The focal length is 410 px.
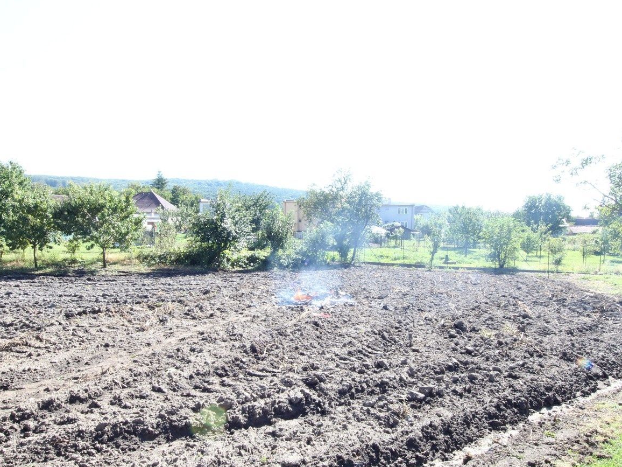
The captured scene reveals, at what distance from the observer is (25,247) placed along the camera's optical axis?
1942 cm

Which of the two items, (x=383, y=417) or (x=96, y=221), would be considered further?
(x=96, y=221)

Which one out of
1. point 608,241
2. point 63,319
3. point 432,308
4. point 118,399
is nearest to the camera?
point 118,399

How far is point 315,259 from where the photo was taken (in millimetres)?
23541

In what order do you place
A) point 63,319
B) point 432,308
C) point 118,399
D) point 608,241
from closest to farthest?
point 118,399 < point 63,319 < point 432,308 < point 608,241

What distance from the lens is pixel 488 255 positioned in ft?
87.4

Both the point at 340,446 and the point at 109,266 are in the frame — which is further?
the point at 109,266

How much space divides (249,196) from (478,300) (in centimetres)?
1518

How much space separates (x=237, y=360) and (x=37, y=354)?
389 cm

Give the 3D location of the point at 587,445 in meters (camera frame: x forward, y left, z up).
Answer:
(5.12, -3.53, -2.71)

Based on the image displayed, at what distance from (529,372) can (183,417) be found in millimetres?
6011

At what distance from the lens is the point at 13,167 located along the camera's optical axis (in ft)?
86.4

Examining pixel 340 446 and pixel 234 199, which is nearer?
pixel 340 446

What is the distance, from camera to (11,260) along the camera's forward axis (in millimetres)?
20293

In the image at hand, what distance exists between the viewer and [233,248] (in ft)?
72.7

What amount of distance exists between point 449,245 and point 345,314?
1569 inches

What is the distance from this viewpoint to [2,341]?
28.1 feet

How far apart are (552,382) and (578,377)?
2.53ft

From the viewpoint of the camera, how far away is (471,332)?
387 inches

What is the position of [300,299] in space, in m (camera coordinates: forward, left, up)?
(13.39, 0.33, -2.16)

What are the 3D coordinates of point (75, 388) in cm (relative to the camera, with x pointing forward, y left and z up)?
(638, 360, -238)

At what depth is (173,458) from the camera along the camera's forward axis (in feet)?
15.3

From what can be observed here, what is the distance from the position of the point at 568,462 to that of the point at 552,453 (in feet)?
0.78
